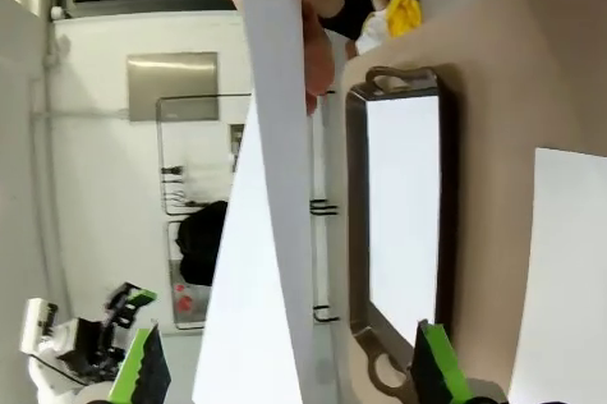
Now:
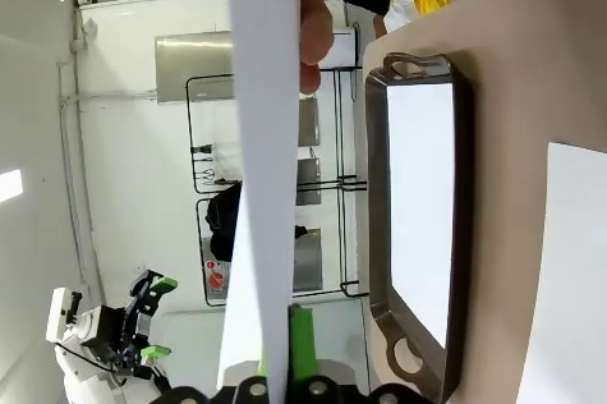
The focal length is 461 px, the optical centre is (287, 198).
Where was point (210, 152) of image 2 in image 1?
[180, 174]
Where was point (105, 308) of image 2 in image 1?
[82, 321]
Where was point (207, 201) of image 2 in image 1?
[177, 223]
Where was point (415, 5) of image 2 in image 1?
[388, 29]
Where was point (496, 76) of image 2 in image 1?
[481, 87]
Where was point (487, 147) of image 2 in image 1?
[472, 157]
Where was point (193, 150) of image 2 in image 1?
[164, 171]
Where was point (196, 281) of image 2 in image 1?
[165, 304]
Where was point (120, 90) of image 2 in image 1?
[92, 108]
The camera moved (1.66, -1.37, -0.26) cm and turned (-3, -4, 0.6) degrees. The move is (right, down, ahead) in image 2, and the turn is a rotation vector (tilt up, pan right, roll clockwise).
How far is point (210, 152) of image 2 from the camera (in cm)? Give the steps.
Match in image 1: (180, 174)
Lens distortion: small
Corrected for the turn = (180, 174) rotated by (3, 4, -0.6) degrees = (213, 151)
Parallax in x = 213 - 210 = 3 px, too small to triangulate
Depth by eye ≈ 416.8 cm
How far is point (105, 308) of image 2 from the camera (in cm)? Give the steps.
Match in image 1: (82, 321)
Lens distortion: too large to triangulate
Depth by eye ≈ 59.6 cm
